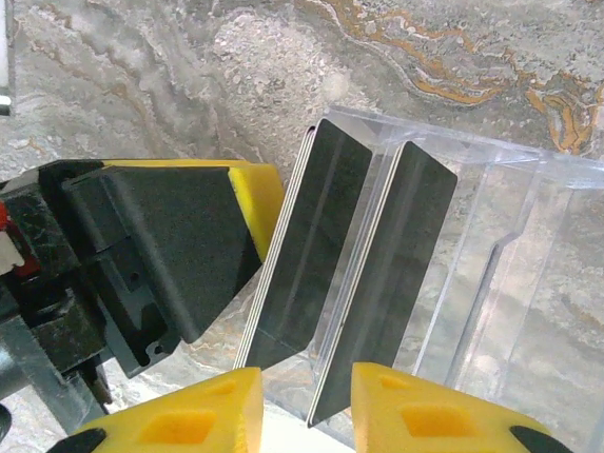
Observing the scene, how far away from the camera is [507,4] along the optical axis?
163mm

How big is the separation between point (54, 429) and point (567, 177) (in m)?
0.284

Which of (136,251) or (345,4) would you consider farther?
(345,4)

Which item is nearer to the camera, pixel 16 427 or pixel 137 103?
pixel 137 103

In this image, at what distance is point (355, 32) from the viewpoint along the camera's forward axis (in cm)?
18.0

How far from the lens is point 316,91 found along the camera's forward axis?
0.185m

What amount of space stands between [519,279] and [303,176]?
0.102 m

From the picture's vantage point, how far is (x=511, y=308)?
0.164 m

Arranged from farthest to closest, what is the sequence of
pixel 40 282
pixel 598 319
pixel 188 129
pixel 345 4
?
pixel 188 129, pixel 345 4, pixel 598 319, pixel 40 282

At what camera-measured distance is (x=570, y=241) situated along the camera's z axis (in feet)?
0.520

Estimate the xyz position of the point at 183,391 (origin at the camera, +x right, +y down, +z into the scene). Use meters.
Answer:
(-0.023, 0.031, 0.078)

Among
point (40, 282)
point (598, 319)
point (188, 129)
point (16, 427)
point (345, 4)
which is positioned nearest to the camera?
point (40, 282)

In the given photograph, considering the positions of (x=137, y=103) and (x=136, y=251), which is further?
(x=137, y=103)

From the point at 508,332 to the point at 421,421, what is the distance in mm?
112

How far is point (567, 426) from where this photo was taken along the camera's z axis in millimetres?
159

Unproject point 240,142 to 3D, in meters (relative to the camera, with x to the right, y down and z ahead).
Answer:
(-0.029, -0.040, 0.195)

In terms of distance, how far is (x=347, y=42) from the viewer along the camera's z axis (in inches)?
7.12

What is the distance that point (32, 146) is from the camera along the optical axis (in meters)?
0.229

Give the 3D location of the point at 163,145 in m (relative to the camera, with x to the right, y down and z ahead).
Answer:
(-0.069, -0.040, 0.206)

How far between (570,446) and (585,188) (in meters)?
0.101

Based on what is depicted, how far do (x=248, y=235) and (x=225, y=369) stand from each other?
0.091 meters

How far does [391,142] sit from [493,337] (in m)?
0.091

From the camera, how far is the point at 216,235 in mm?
132
